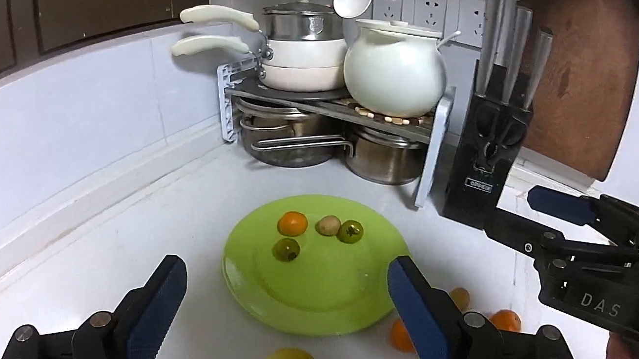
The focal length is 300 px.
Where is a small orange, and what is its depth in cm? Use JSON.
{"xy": [291, 225], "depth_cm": 37.6}
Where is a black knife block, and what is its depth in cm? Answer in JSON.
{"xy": [481, 161], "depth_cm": 35.4}
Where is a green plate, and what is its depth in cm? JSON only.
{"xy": [332, 289], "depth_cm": 31.3}
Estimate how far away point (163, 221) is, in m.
0.41
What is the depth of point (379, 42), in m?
0.35
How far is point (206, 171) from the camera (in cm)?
53.2
